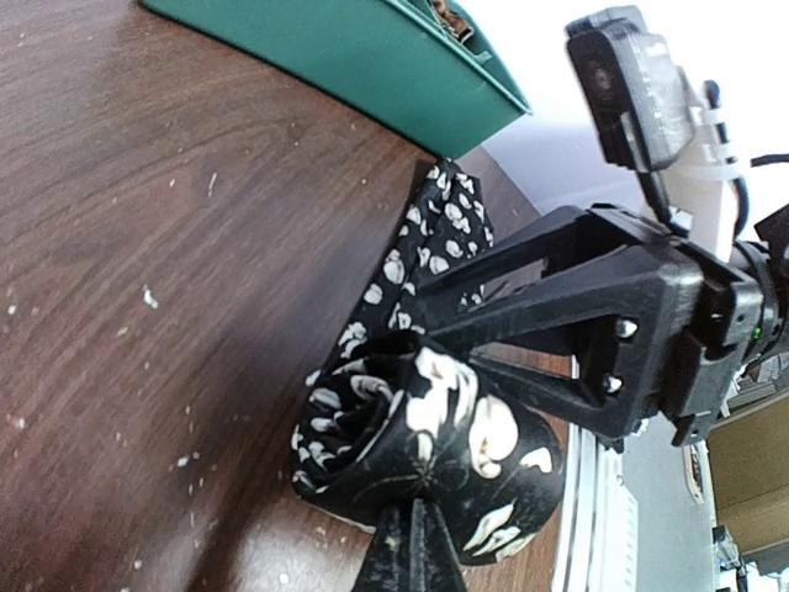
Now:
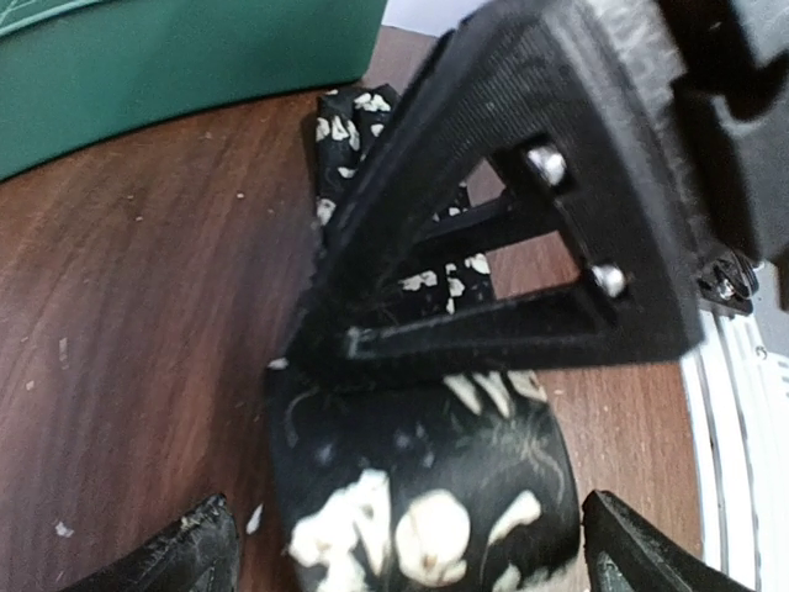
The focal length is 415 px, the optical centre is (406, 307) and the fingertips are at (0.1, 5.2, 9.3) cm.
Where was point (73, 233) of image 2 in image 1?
[244, 114]
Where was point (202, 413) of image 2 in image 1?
[304, 291]
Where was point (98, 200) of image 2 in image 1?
[268, 107]
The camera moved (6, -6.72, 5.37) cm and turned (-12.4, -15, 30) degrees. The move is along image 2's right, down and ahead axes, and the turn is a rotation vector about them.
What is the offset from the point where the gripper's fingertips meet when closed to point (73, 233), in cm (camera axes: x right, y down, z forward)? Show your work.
In image 1: (244, 114)
Lens distortion: too large to triangulate
Depth by eye ≈ 14.3 cm
Right of the camera ≈ -15.0 cm
Down from the camera ≈ -3.3 cm
Offset = (right, down, depth) - fingertips = (-15.0, -3.3, 14.3) - (0.1, 5.2, 9.3) = (-15.1, -8.5, 5.0) cm
Between the fingers? no
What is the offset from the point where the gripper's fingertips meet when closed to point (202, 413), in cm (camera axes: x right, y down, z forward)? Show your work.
In image 1: (304, 291)
Lens distortion: too large to triangulate
Depth by eye ≈ 12.3 cm
Right of the camera ≈ -6.7 cm
Down from the camera ≈ 3.5 cm
Offset = (right, down, depth) - fingertips = (-6.7, 3.5, 12.3) - (0.1, 5.2, 9.3) = (-6.8, -1.7, 3.0) cm
Between the fingers? no
